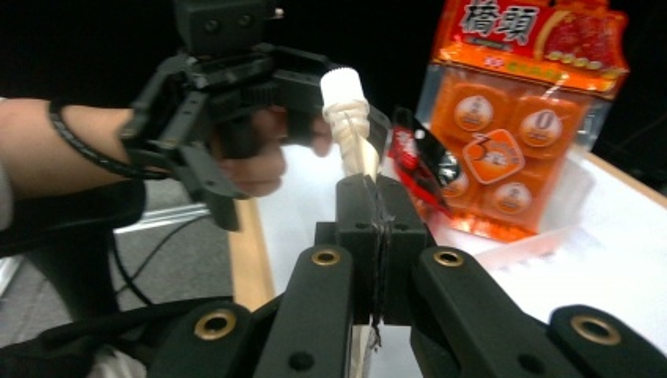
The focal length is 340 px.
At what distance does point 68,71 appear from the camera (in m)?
0.652

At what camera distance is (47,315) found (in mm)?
1097

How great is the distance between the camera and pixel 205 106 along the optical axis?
0.593 feet

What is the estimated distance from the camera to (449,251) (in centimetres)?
7.5

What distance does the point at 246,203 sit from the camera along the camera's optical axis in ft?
1.571

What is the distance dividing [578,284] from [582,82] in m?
0.204

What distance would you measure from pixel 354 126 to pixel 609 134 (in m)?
1.621

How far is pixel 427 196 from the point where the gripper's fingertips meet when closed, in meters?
0.214

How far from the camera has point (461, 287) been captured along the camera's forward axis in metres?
0.064

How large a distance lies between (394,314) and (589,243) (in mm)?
420

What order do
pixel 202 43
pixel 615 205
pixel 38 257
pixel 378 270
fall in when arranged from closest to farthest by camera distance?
pixel 378 270
pixel 202 43
pixel 38 257
pixel 615 205

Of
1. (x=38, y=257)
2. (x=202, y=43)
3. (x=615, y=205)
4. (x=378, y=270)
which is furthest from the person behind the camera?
(x=615, y=205)

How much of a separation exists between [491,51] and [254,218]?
13.41 inches

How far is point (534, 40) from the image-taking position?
0.337 m

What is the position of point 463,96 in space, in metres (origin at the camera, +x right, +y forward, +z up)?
(0.139, 0.363, 0.097)

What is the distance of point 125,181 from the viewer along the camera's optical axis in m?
0.446

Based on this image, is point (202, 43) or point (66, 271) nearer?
point (202, 43)

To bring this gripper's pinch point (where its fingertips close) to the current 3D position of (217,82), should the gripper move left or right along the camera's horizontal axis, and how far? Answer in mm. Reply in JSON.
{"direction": "left", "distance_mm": 71}

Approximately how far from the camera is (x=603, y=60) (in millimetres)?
329

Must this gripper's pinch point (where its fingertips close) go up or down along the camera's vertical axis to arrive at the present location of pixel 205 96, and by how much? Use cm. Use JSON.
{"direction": "up", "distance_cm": 5.5}

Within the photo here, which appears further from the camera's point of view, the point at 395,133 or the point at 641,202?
the point at 641,202

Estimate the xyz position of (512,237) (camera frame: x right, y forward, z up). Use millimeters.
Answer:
(207, 393, -56)

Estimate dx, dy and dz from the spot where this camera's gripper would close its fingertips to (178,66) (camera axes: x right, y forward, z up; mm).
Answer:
(-95, 78, 75)

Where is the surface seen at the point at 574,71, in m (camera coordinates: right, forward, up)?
(0.240, 0.337, 0.116)

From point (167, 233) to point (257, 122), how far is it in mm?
1268

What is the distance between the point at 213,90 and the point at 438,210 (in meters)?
0.214

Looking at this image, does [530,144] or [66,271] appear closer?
[530,144]
